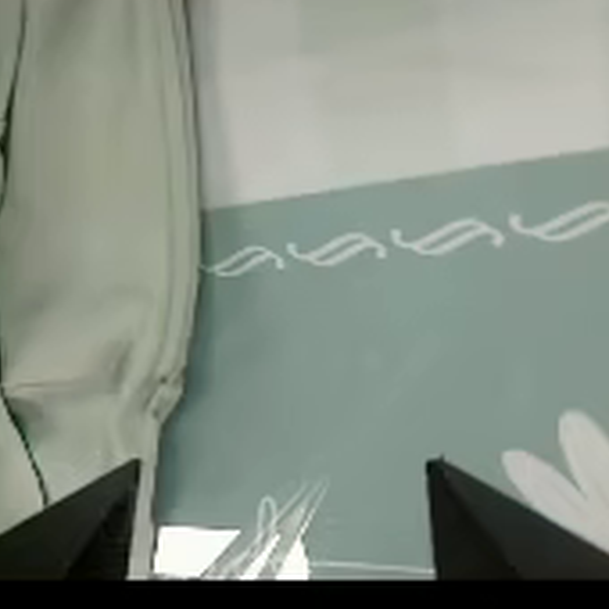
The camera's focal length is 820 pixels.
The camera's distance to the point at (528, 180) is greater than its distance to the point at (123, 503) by 54 mm.
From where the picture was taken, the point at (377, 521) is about 284 mm away.
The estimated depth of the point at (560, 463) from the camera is 248 mm.
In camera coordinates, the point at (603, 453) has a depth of 241 mm.
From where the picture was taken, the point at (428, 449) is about 267 mm away.
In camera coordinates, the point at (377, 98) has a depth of 240 mm.
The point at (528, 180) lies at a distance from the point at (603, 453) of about 82 mm.
